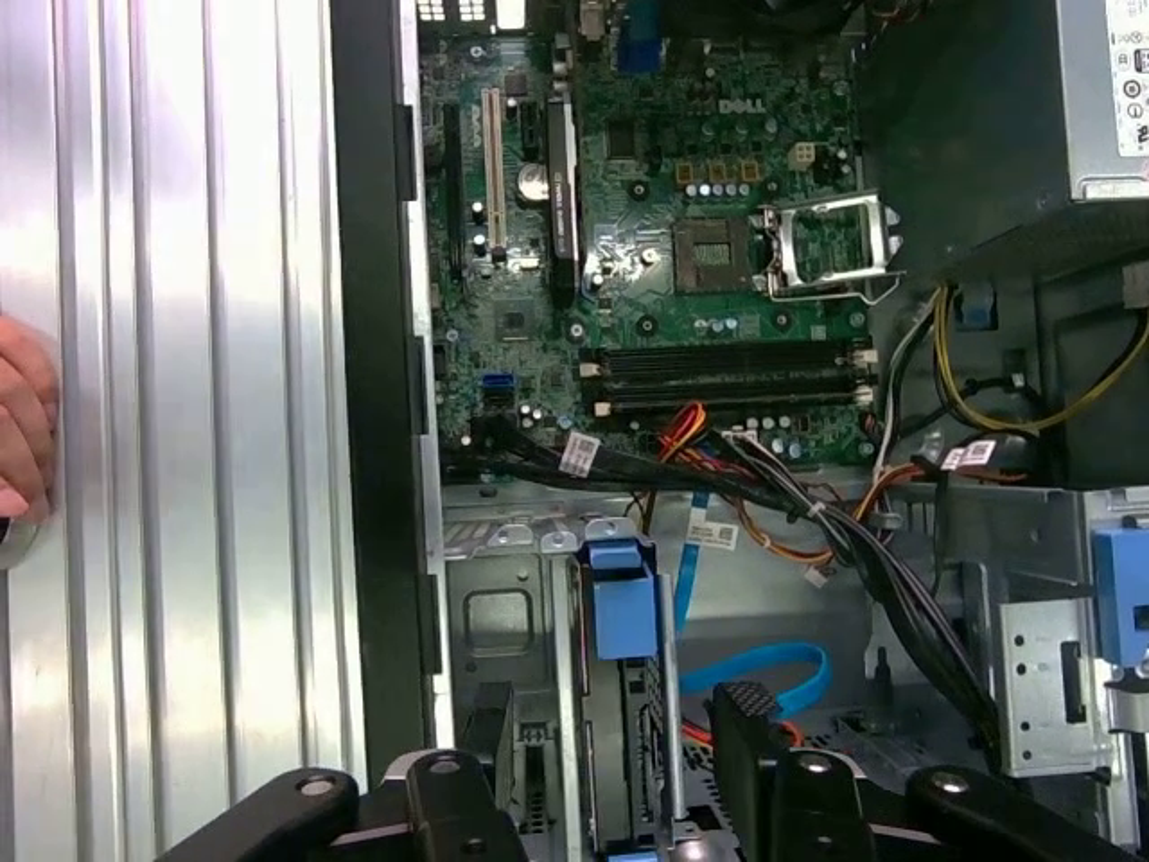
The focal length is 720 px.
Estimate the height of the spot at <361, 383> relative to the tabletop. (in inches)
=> roughly 6.8 in
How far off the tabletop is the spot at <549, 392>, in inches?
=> roughly 0.7 in
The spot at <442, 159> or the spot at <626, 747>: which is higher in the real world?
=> the spot at <626, 747>
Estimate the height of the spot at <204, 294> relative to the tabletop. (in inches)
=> roughly 0.0 in
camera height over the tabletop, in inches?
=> roughly 15.7 in
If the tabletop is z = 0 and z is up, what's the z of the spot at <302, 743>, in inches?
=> roughly 0.0 in
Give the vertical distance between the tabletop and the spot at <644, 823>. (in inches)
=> roughly 5.9 in
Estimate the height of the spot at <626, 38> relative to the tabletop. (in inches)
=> roughly 1.4 in
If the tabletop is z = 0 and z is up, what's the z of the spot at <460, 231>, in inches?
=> roughly 0.9 in
